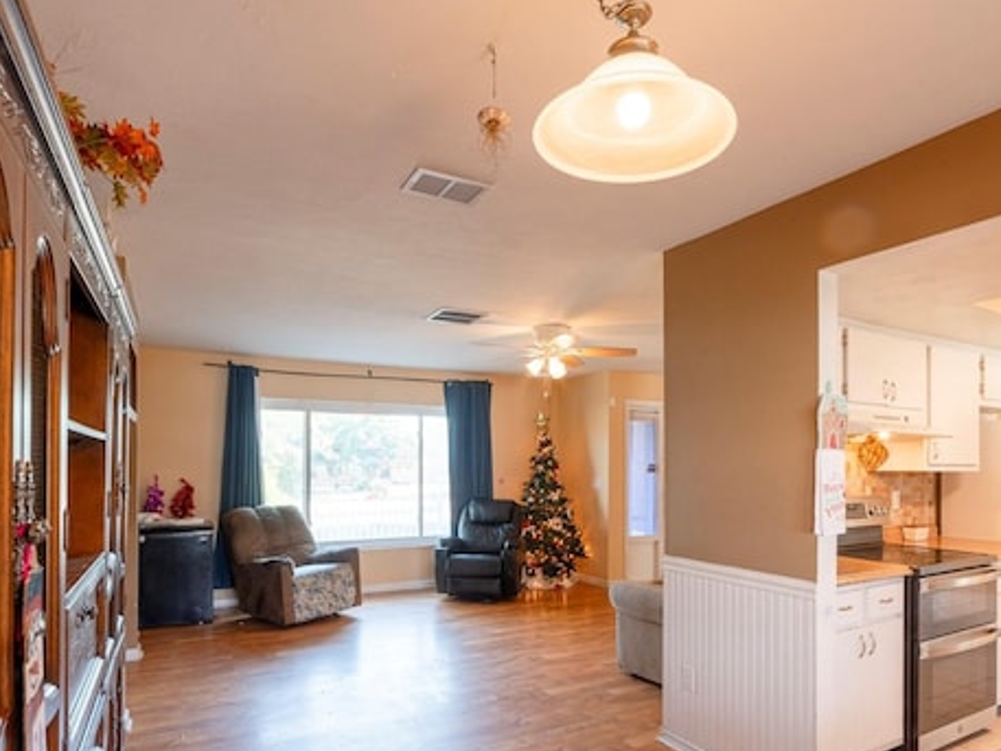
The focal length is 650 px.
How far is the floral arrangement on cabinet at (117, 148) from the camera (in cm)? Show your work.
Edges: (60, 91), (145, 202)
True size ≈ 31.6 cm
Size in pixels = sqrt((145 - 60)^2 + (202 - 91)^2) = 140 px
Depth = focal length * true size / size in pixels = 650 * 31.6 / 140 = 146.7 cm
